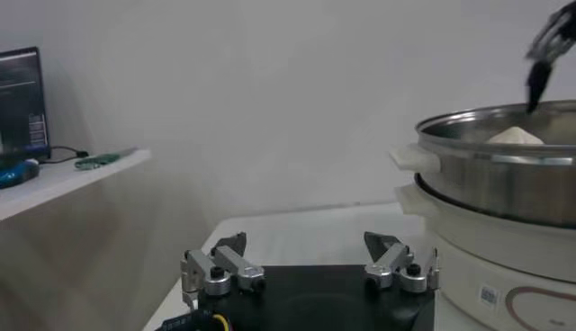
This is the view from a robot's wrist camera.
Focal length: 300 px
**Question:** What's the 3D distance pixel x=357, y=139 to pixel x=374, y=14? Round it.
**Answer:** around 10 inches

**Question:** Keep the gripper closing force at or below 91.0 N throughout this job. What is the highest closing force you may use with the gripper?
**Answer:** The highest closing force I may use is 91.0 N.

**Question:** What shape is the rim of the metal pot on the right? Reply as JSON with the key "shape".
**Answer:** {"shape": "round"}

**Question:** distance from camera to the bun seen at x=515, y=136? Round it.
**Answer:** around 16 inches

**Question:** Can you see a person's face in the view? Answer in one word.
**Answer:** No

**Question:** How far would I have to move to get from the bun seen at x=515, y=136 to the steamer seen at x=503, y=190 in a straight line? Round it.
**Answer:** around 7 inches

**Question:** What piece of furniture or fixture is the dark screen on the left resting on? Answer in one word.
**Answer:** Shelf

